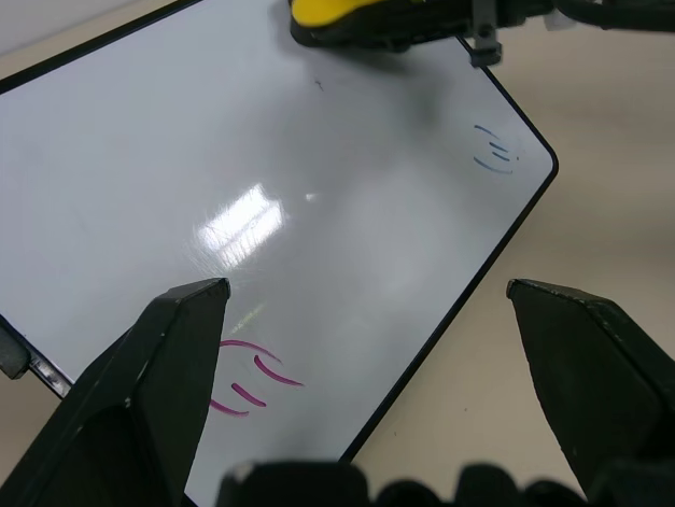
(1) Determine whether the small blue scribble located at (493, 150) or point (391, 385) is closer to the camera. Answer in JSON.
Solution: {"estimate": "point (391, 385)"}
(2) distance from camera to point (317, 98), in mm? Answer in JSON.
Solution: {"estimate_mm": 198}
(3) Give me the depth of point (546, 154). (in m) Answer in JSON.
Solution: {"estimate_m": 0.264}
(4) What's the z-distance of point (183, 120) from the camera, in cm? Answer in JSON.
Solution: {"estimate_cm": 16.6}
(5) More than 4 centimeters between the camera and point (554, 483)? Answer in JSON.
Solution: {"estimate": true}
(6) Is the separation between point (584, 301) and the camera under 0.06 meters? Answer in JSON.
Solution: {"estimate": false}
